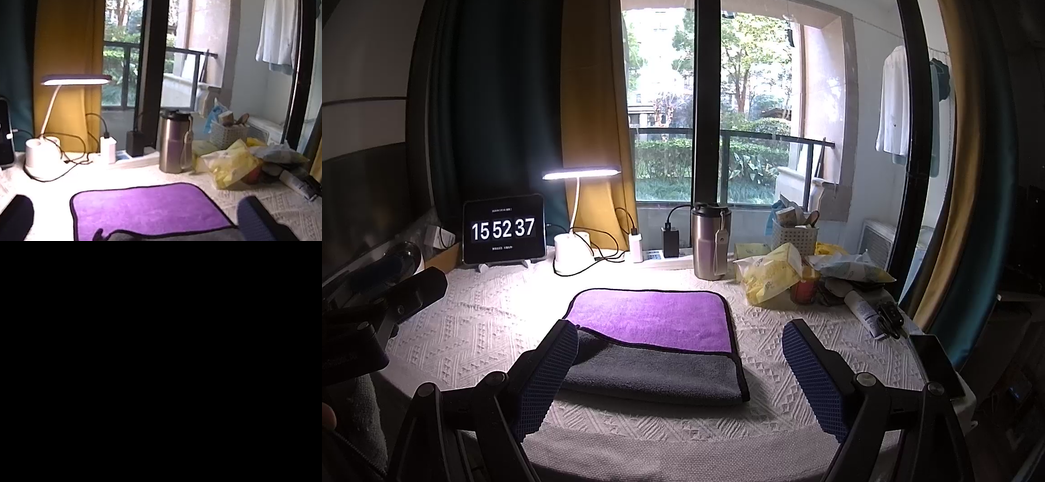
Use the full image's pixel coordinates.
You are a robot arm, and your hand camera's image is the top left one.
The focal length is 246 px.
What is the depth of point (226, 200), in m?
0.516
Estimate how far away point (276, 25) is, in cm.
163.5
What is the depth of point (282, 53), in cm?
161.0
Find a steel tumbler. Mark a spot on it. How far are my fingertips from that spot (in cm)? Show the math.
Where the fingertips would meet: pixel (132, 192), depth: about 13.1 cm
Steel tumbler: pixel (173, 140), depth: about 61.1 cm
Forward = object depth - fingertip depth = 61.1 - 13.1 = 48.0 cm
Right of the fingertips: about 10.4 cm
Down from the fingertips: about -0.5 cm
Total distance = sqrt(forward^2 + right^2 + down^2) = sqrt(48.0^2 + 10.4^2 + (-0.5)^2) = 49.1 cm
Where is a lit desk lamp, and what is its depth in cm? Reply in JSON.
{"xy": [43, 156], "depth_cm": 57.8}
